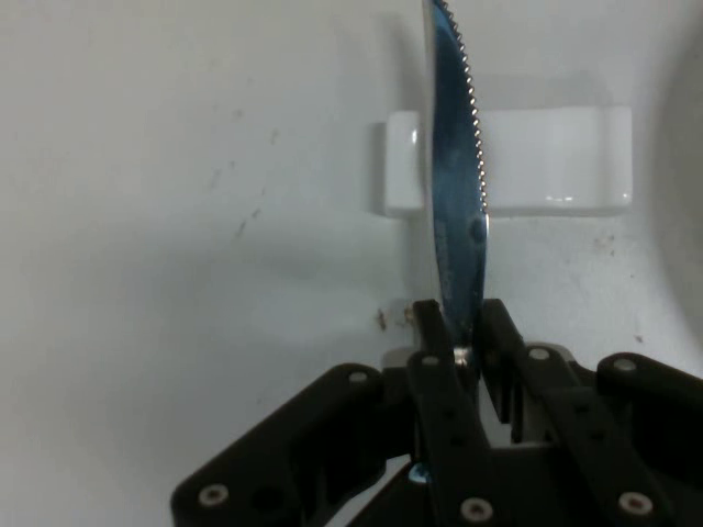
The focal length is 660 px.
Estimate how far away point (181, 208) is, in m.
0.228
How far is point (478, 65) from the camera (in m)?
0.217
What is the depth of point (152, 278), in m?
0.228
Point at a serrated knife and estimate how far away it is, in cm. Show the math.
Position in the image: (455, 220)
Opposite edges: (431, 173), (482, 170)
Size in the image = √((482 - 431)² + (173 - 170)²) = 51 px
Real size ≈ 1.4 cm
Distance = focal length × real size / size in the image = 660 × 1.4 / 51 = 18.1 cm
